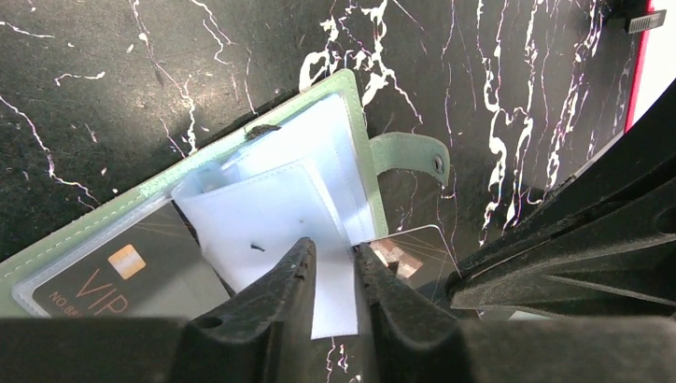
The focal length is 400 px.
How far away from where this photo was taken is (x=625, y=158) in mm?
135

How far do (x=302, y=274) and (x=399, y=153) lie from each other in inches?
4.79

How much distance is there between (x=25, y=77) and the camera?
11.0 centimetres

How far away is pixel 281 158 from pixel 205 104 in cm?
3.5

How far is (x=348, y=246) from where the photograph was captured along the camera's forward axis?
14.5 cm

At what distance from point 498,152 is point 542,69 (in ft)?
0.242

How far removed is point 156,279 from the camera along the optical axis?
5.73 inches

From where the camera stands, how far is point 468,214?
306mm

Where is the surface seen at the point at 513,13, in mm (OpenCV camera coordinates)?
(112, -114, 257)

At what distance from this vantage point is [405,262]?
0.154m

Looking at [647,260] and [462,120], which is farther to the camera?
[462,120]

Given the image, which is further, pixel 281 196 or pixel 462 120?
pixel 462 120

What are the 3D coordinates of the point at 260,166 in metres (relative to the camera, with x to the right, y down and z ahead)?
(-0.030, -0.010, 0.158)

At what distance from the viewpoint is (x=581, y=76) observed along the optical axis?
36.3cm

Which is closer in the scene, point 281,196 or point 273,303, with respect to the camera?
point 273,303

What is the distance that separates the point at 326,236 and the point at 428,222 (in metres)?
0.144

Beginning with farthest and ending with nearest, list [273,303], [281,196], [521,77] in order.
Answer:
[521,77] > [281,196] > [273,303]

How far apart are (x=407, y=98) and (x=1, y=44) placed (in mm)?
168

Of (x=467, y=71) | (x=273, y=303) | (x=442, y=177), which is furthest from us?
(x=467, y=71)

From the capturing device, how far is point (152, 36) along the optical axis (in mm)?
128

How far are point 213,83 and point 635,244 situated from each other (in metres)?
0.151

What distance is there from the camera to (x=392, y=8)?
0.621 feet

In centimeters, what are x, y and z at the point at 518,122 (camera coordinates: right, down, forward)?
(14.0, -5.3, 31.1)
